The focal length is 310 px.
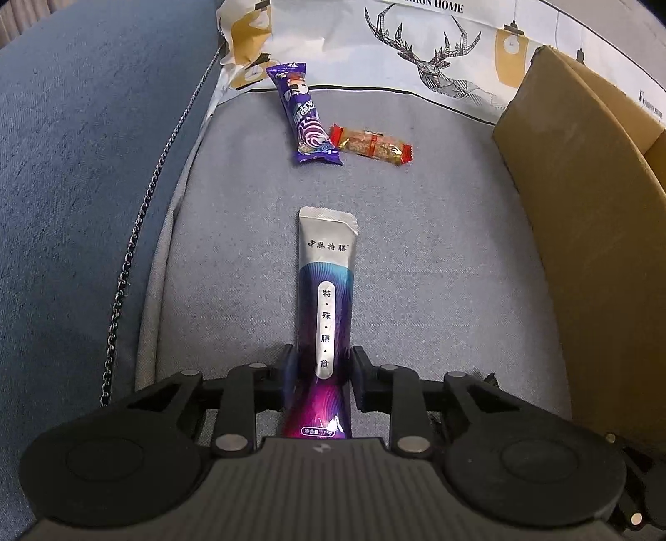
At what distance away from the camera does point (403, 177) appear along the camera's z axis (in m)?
0.235

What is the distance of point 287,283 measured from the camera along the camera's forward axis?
0.626 ft

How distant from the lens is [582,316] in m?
0.166

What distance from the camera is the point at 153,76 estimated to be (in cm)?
15.2

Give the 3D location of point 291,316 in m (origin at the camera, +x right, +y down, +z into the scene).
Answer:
(-0.019, 0.022, 0.182)

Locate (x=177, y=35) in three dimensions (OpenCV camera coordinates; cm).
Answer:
(-11.9, -19.7, 17.1)

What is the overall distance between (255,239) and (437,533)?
193mm

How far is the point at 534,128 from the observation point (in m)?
0.209

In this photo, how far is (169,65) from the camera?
0.562 ft

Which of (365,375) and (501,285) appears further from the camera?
(501,285)

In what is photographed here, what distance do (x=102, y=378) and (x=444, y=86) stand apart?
43.8 centimetres

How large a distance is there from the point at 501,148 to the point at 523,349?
211 mm

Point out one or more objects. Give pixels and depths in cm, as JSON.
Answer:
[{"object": "grey seat cushion", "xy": [437, 266], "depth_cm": 20.3}, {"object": "silver-and-purple sachet", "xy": [327, 291], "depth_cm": 16.8}]

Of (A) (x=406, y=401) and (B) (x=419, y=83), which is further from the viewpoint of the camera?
(B) (x=419, y=83)

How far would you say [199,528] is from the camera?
0.117 ft

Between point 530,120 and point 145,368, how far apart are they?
1.185ft

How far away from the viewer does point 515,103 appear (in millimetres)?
230

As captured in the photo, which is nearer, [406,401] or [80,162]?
[406,401]
